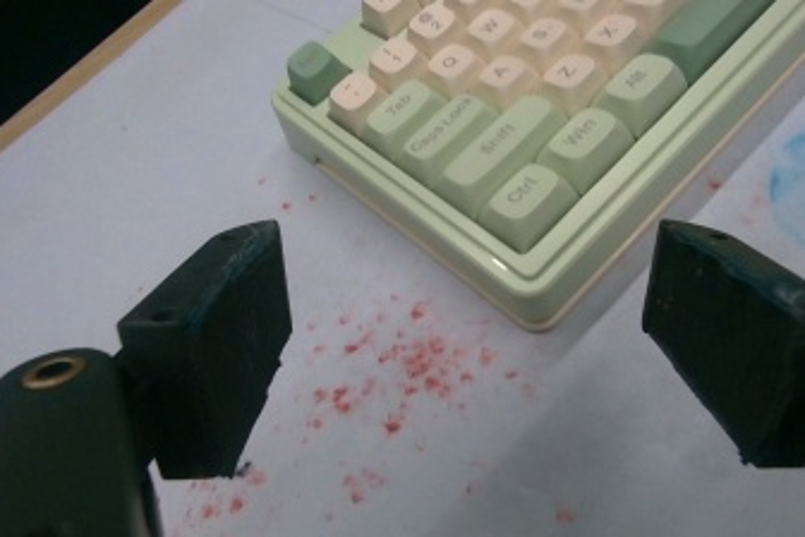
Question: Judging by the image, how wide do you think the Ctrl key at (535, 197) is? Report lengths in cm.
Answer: 2 centimetres

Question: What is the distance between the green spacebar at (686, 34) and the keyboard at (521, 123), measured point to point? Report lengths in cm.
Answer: 5 centimetres

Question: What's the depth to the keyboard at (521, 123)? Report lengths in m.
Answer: 0.15 metres

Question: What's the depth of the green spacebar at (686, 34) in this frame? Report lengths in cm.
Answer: 15 centimetres

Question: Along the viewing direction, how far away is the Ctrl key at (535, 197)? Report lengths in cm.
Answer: 14 centimetres

